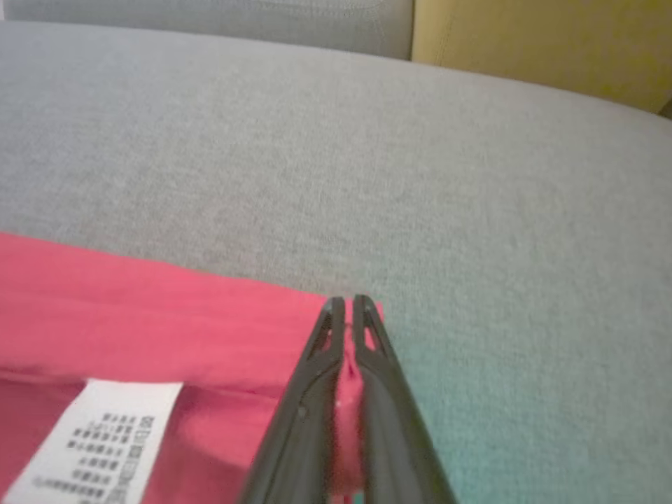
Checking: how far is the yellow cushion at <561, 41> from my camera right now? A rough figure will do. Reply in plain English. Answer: Roughly 36 centimetres.
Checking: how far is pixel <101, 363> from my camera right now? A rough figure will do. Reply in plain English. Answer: Roughly 13 centimetres.
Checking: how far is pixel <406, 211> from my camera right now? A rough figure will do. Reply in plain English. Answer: Roughly 19 centimetres.
